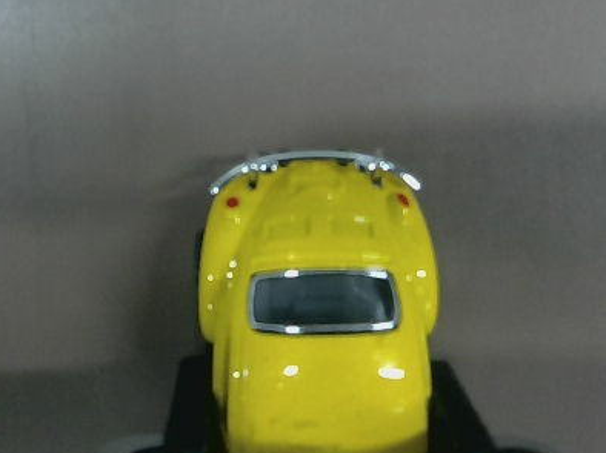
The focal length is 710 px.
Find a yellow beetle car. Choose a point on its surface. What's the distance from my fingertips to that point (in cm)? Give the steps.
Where the fingertips would meet: pixel (313, 402), depth: about 16.0 cm
Yellow beetle car: pixel (320, 274), depth: about 12.8 cm
Forward = object depth - fingertip depth = 12.8 - 16.0 = -3.2 cm
Right of the fingertips: about -0.1 cm
Down from the fingertips: about -3.5 cm
Straight-line distance = sqrt(forward^2 + right^2 + down^2) = sqrt((-3.2)^2 + (-0.1)^2 + (-3.5)^2) = 4.7 cm
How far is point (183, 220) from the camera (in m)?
0.161
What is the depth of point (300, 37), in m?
0.152
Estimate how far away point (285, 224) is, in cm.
13.5
